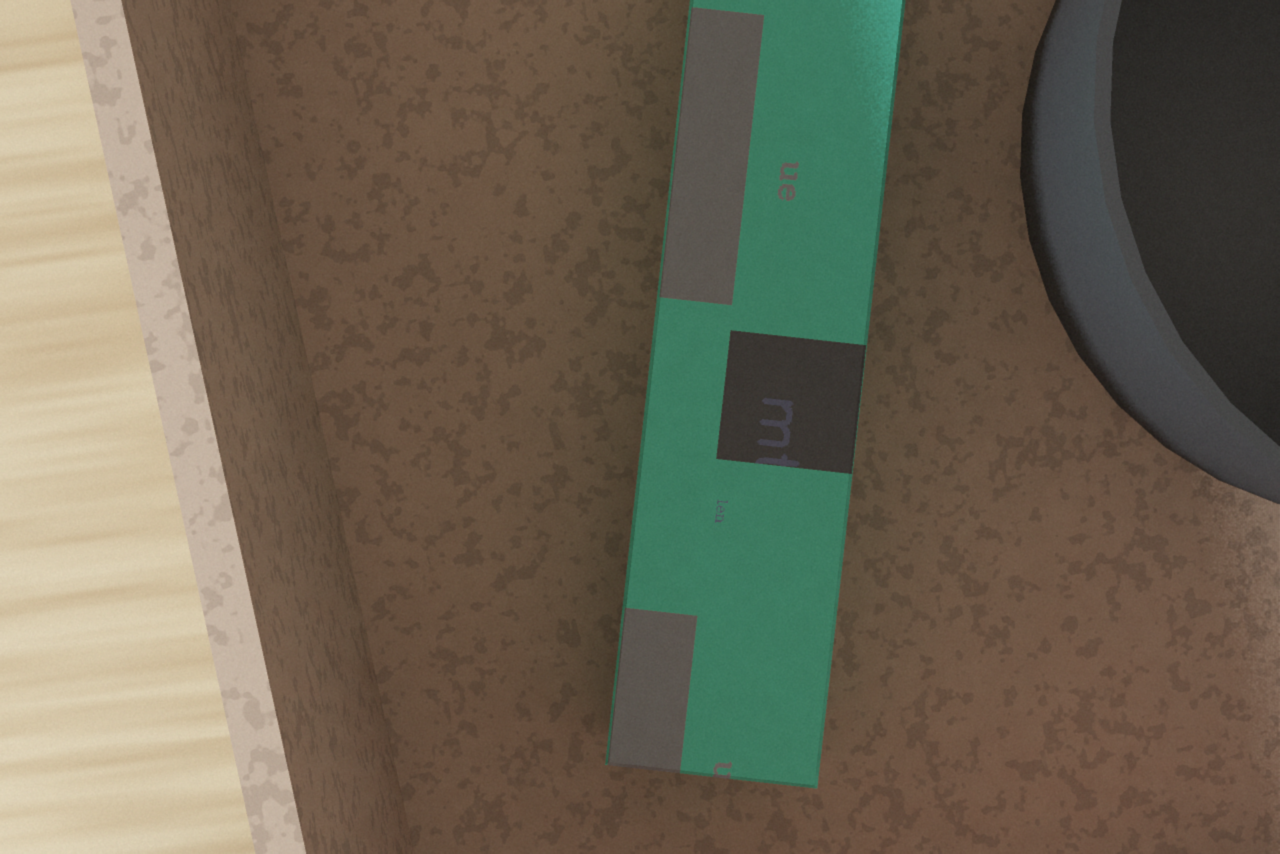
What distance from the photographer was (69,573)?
1.608 feet

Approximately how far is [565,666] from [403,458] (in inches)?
2.37

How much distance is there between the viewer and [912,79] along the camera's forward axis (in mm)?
484

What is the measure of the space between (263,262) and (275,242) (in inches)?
0.87

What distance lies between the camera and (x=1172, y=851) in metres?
0.485

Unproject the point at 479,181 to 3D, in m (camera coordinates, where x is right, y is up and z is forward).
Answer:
(-0.037, 0.056, 0.485)

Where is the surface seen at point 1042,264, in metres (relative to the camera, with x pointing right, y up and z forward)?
(0.090, 0.036, 0.477)

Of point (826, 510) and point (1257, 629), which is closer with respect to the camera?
point (826, 510)

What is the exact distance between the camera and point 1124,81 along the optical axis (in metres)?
0.480

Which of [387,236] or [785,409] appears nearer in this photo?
[785,409]

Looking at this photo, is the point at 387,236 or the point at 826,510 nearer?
the point at 826,510

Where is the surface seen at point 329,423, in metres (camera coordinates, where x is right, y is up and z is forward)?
(-0.071, 0.001, 0.486)

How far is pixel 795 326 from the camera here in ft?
1.470

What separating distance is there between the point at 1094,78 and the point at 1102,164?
0.63 inches

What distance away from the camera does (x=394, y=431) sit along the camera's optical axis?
48.6cm

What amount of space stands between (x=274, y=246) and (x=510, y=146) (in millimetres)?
58

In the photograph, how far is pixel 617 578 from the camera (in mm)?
486

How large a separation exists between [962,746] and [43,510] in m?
0.217

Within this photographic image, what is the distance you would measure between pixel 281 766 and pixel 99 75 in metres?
0.124

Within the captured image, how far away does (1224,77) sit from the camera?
479 millimetres

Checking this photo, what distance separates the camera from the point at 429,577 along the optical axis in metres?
0.486
